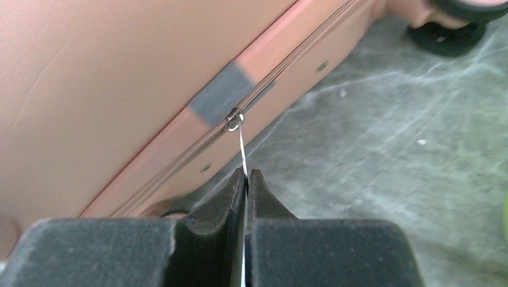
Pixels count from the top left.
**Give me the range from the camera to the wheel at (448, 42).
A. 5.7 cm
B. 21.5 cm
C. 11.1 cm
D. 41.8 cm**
B. 21.5 cm

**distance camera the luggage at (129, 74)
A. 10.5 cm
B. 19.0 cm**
A. 10.5 cm

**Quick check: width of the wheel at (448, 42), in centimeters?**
2.3 cm.

